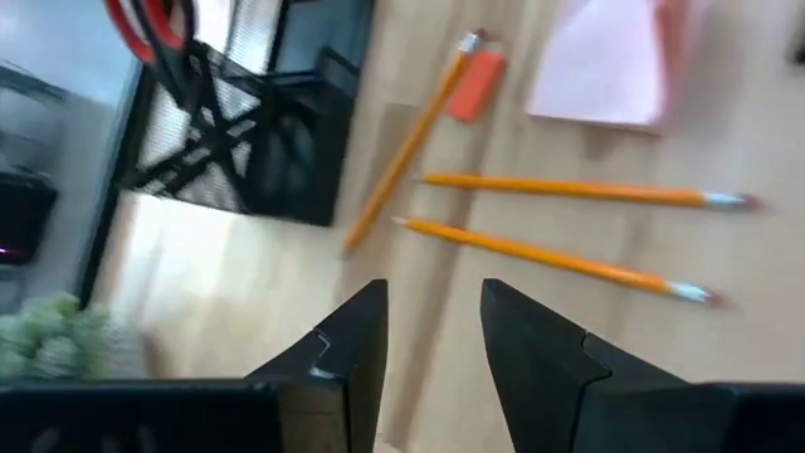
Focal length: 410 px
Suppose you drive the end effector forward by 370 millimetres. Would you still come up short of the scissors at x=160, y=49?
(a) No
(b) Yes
(a)
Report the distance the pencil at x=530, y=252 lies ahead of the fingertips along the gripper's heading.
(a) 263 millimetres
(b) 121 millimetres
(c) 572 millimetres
(b)
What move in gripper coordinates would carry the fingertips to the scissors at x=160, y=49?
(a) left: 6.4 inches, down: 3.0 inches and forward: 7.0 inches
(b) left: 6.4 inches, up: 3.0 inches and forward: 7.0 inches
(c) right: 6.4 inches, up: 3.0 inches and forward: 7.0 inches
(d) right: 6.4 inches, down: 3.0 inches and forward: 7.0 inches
(b)
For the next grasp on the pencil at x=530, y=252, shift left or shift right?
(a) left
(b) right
(b)
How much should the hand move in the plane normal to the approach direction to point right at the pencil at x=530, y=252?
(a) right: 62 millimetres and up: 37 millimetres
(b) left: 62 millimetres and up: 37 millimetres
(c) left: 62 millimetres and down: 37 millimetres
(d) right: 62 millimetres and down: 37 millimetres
(d)
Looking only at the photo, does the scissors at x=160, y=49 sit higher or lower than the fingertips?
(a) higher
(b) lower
(a)
